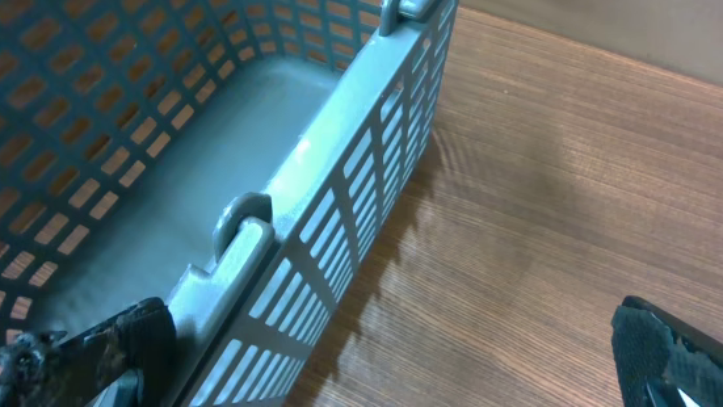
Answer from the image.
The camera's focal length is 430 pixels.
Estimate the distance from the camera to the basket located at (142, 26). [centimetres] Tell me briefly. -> Looks like 35.3 centimetres.
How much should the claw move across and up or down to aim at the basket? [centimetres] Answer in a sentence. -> Shift 21.3 centimetres left and 2.6 centimetres up.
